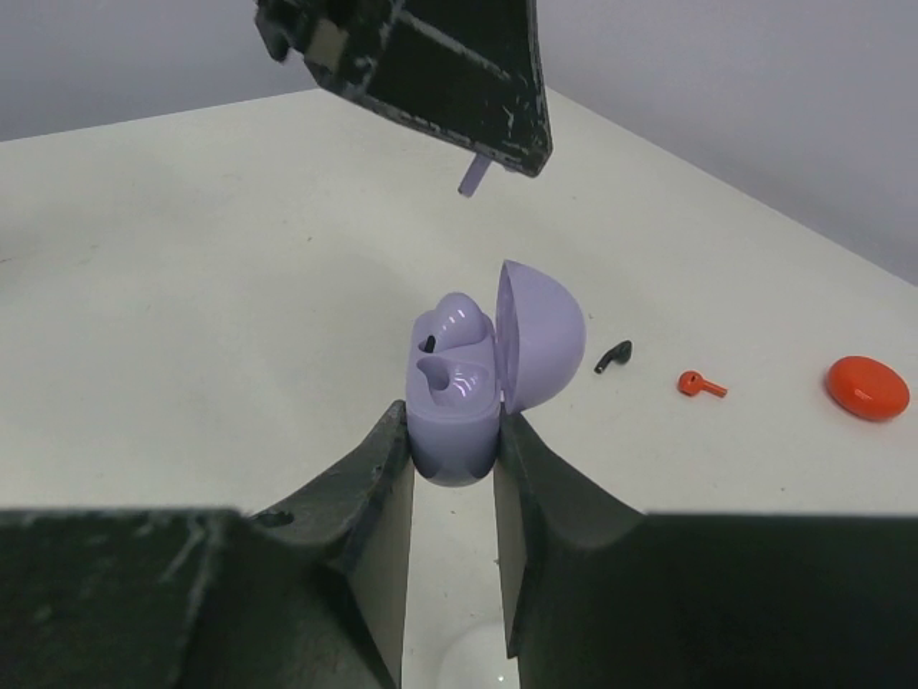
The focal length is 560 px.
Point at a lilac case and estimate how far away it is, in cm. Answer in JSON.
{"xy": [521, 362], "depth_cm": 11.1}
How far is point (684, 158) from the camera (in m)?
0.650
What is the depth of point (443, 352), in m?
0.129
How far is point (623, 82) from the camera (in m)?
0.678
